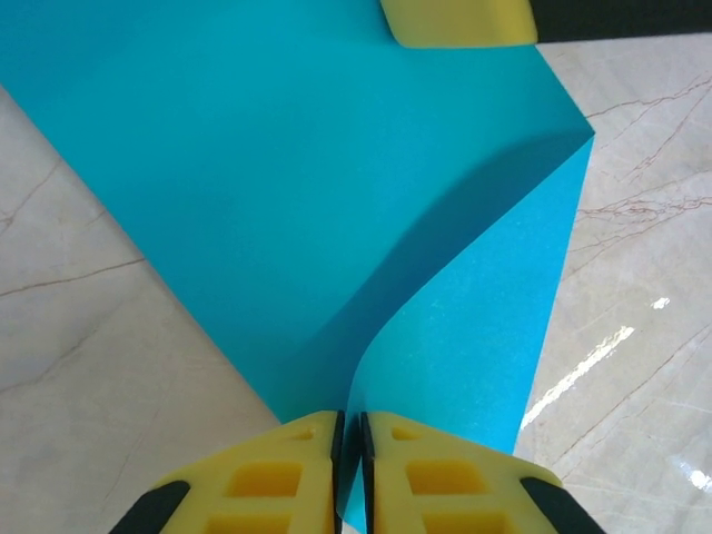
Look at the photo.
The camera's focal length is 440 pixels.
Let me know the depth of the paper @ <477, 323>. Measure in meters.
About 0.110 m.

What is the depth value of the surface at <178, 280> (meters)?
About 0.086 m.

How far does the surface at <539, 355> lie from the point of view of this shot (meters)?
About 0.117 m.

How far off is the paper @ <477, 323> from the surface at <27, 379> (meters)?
About 0.097 m.

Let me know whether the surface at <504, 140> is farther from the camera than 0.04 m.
Yes.

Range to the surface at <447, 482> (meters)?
About 0.072 m.

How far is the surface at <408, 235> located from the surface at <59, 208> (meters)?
About 0.070 m.

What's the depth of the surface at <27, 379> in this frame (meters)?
About 0.081 m.

